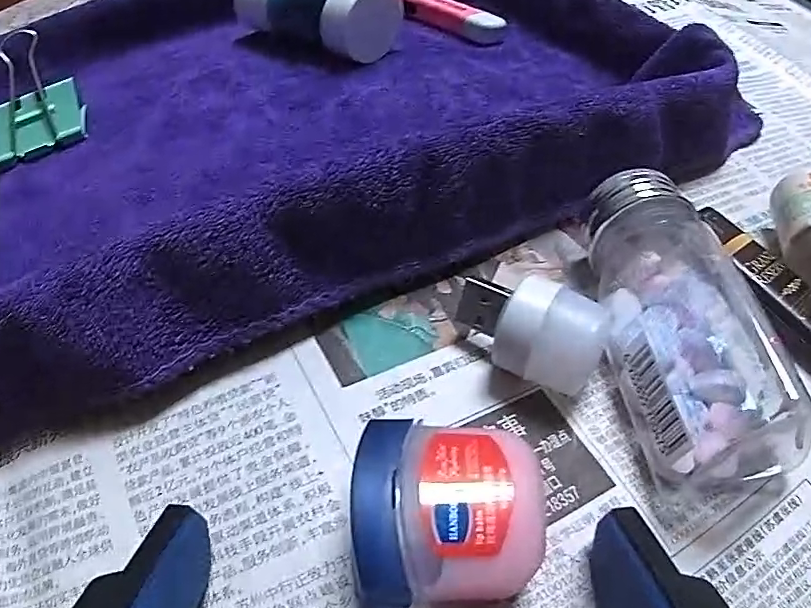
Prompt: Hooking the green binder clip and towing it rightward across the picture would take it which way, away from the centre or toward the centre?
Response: toward the centre

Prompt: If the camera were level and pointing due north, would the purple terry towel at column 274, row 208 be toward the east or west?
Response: west

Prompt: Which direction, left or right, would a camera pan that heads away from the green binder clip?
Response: right

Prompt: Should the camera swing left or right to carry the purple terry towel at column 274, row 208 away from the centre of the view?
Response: right

